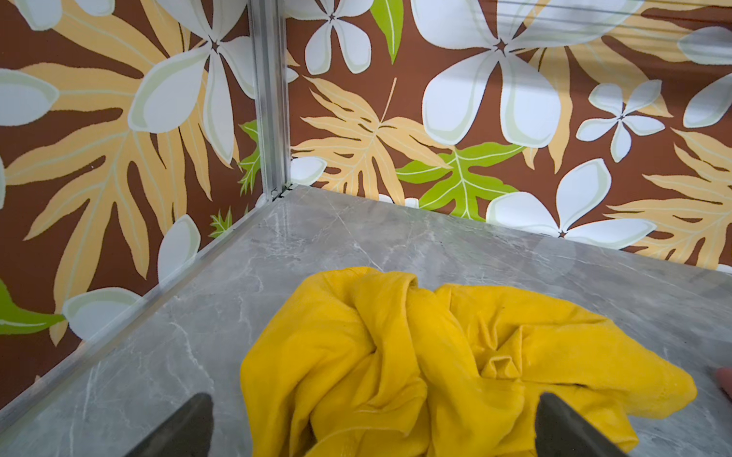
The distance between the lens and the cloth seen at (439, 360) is 0.169 m.
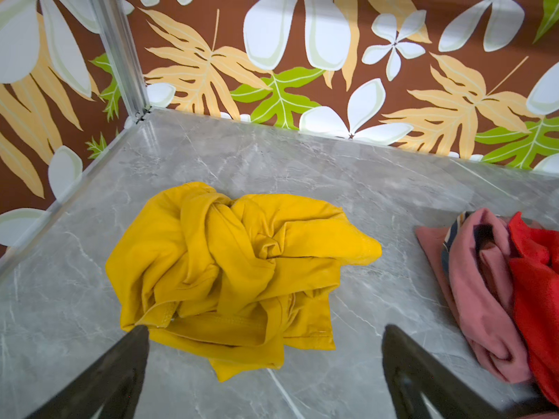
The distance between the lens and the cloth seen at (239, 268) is 0.198 m.
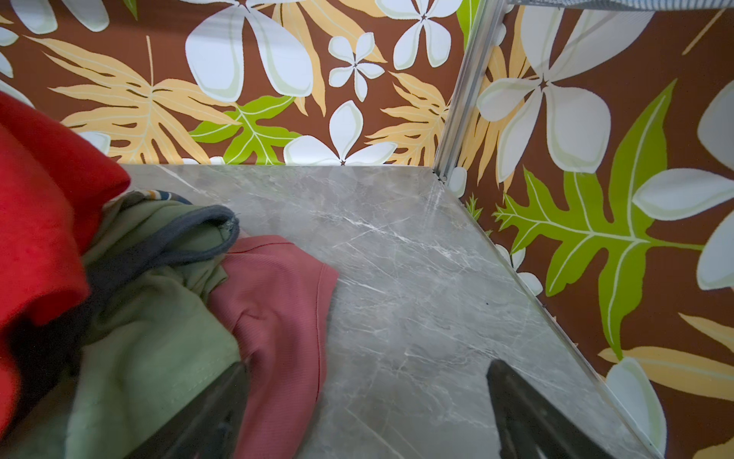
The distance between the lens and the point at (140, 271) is 0.136 m.
